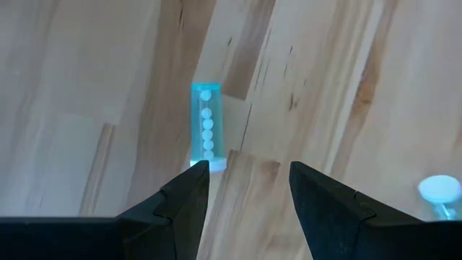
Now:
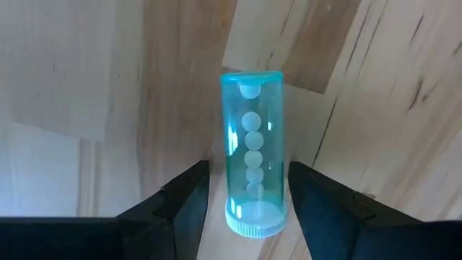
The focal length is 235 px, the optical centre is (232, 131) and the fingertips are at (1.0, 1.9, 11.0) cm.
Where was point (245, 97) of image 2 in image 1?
[202, 99]
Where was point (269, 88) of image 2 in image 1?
[215, 94]
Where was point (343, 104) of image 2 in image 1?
[255, 107]
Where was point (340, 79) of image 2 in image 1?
[252, 93]
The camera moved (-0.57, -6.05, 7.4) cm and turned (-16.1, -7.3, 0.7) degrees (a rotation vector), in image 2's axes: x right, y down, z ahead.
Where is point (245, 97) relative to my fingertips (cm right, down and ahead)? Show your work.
In image 1: (202, 99)
Lens distortion: small
Without the rotation = (202, 99) rotated by (16.1, 7.3, -0.7) degrees = (230, 28)
Shift in y = 28 − 97 = -69 px
Pixels from centre = 28 − 131 = -103 px
Depth = (focal length × move down − pixels from centre × move ahead) / shift = (235 × (-6.05) − (-103) × 7.4) / (-69) = (-1421.75 − (-762.2)) / (-69) = -659.55 / (-69) = 9.6 cm
Right of the camera = (x − centre x) × depth / focal length = (245 − 232) × 9.6 / 235 = 0.5 cm
Down from the camera = (y − centre y) × depth / focal length = (97 − 131) × 9.6 / 235 = -1.4 cm
From the fingertips = (right, down, depth) − fingertips = (0.5, -1.4, 9.6) − (1.0, 1.9, 11.0) = (-0.5, -3.3, -1.4) cm
Between the fingers? no
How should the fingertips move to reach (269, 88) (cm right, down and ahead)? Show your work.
In image 1: (215, 94)
Lens distortion: small
Without the rotation = (215, 94) rotated by (16.1, 7.3, -0.7) degrees = (244, 21)
Shift in y = 21 − 88 = -67 px
Pixels from centre = 21 − 131 = -110 px
Depth = (focal length × move down − pixels from centre × move ahead) / shift = (235 × (-6.05) − (-110) × 7.4) / (-67) = (-1421.75 − (-814)) / (-67) = -607.75 / (-67) = 9.1 cm
Right of the camera = (x − centre x) × depth / focal length = (269 − 232) × 9.1 / 235 = 1.4 cm
Down from the camera = (y − centre y) × depth / focal length = (88 − 131) × 9.1 / 235 = -1.7 cm
From the fingertips = (right, down, depth) − fingertips = (1.4, -1.7, 9.1) − (1.0, 1.9, 11.0) = (0.4, -3.6, -1.9) cm
Between the fingers? no
